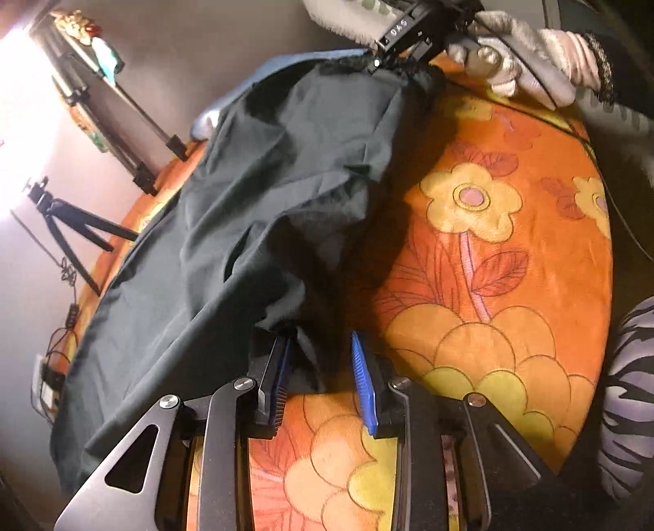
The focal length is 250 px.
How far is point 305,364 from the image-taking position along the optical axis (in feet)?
0.370

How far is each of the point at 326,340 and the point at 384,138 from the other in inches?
5.42

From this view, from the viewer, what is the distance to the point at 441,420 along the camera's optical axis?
0.063 metres

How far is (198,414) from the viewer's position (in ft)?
0.214

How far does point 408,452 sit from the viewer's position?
4.8cm

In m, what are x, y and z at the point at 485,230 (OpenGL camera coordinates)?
(0.093, 0.023, -0.119)

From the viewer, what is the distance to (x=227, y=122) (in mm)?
211

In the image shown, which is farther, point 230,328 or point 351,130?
point 351,130

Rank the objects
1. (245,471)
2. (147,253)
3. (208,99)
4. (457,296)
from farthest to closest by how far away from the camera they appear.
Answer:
(208,99)
(147,253)
(457,296)
(245,471)

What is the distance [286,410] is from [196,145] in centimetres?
43.7

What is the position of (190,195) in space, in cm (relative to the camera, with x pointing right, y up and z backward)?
(-13.8, 7.9, -22.6)

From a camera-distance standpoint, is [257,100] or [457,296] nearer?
[457,296]

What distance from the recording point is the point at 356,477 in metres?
0.086

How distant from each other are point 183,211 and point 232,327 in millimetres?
179

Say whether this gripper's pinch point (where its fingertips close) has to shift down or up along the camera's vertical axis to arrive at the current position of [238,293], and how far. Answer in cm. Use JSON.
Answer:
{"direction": "up", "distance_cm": 2.4}

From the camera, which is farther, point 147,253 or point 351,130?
point 147,253

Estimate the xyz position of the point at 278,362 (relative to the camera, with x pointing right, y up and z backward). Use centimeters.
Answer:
(-1.7, -3.5, -9.0)

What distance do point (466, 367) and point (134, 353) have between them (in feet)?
0.826

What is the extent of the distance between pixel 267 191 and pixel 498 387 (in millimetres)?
197

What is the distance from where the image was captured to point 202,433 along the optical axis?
63mm

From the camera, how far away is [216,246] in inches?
6.82

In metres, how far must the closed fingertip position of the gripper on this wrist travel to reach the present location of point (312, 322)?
0.019

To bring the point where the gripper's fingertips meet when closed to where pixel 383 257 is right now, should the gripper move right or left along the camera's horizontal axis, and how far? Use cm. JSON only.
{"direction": "right", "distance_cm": 3.4}

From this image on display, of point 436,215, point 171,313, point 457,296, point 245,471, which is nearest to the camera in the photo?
point 245,471

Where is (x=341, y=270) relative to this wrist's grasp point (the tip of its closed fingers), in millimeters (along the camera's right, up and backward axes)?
(11, 35, -11)

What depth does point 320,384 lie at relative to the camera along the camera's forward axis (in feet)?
0.369

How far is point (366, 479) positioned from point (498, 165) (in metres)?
0.209
